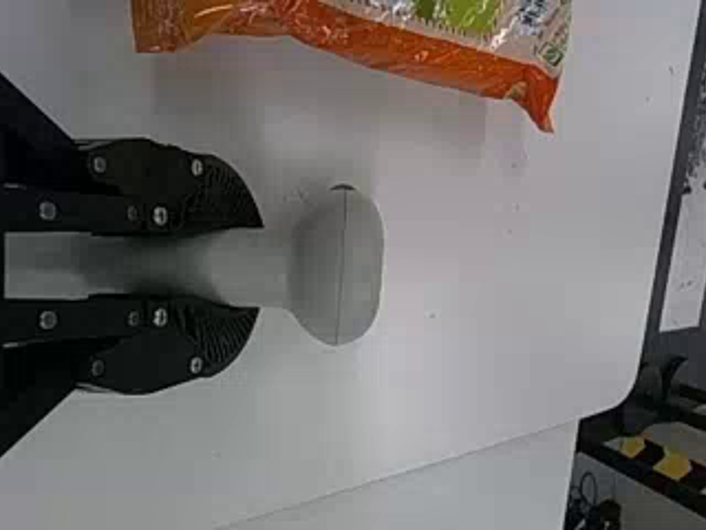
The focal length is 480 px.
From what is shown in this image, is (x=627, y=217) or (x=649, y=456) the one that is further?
(x=649, y=456)

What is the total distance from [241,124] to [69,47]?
0.068 meters

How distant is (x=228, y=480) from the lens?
0.253 meters

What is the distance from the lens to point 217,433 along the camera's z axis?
0.809 ft

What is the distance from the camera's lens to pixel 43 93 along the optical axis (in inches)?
7.56

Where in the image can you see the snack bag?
[437,51]

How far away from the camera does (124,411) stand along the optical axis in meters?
0.224

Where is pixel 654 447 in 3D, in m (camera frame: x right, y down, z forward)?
(1.280, 0.778, 1.903)

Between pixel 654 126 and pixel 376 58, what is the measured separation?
320mm

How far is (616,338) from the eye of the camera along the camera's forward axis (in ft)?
1.384

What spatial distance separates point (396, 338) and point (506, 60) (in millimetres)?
167

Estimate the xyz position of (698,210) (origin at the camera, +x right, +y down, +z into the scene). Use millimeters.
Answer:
(1563, -245, 2002)

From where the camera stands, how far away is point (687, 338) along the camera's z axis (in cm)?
214.9

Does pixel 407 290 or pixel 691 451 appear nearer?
pixel 407 290

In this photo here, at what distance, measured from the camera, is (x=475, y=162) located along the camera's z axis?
0.987ft

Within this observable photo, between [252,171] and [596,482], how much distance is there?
2.207 metres

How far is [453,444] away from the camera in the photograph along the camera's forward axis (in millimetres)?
333

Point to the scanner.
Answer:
[338,266]

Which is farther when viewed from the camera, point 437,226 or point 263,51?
point 437,226
